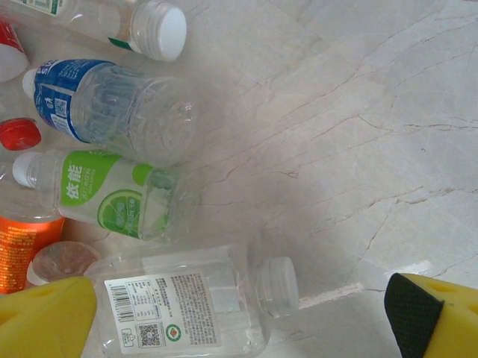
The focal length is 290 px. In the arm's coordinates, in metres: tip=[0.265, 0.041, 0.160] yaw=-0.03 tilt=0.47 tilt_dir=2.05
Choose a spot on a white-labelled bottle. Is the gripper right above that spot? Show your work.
White-labelled bottle: pixel (146, 27)
Spot straight below the gripper: (283, 212)
Error right in the image ~ -0.091 m
Error up in the image ~ 0.137 m
Image right, in the arm's axes = (cos(yaw), sin(yaw)) = (cos(-0.03), sin(-0.03)) = (1.000, -0.030)
Image up, in the arm's axes = (-sin(yaw), cos(yaw)) = (0.030, 1.000)
Move = error right * image right + error up * image up = -0.091 * (1.000, -0.030) + 0.137 * (0.030, 1.000) = (-0.087, 0.140) m
Target = tip + move = (0.265, 0.041) + (-0.087, 0.140) = (0.178, 0.181) m
Distance to move = sqrt((-0.087)**2 + 0.140**2) = 0.165 m
Lined up (within 0.02 m)? 0.165 >= 0.02, so no
